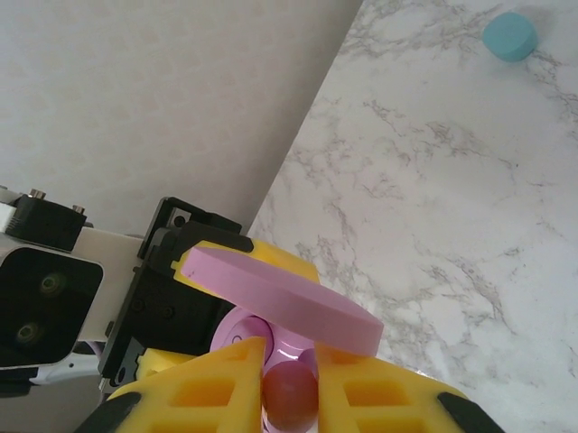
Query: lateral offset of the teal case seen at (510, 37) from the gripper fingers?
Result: right by 0.238 m
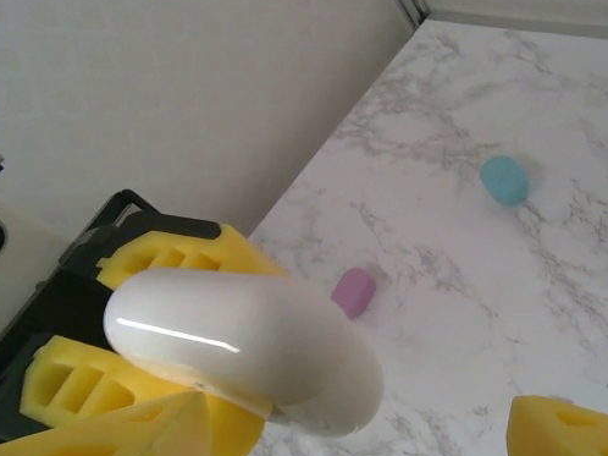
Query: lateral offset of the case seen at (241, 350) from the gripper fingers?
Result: left by 0.020 m
